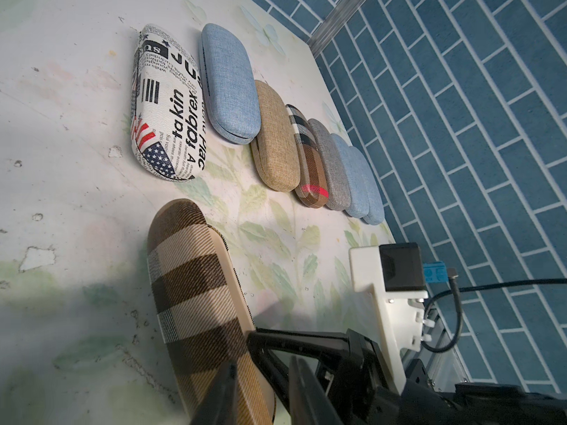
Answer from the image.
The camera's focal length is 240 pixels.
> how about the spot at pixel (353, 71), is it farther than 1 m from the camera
Nope
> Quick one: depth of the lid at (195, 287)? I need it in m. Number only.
0.123
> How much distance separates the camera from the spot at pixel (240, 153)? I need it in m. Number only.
0.299
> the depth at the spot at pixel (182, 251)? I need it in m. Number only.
0.128
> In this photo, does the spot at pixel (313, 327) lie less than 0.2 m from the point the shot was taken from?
Nope
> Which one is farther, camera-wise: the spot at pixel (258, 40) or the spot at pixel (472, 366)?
spot at pixel (472, 366)
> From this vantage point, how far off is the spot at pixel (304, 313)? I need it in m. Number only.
0.267
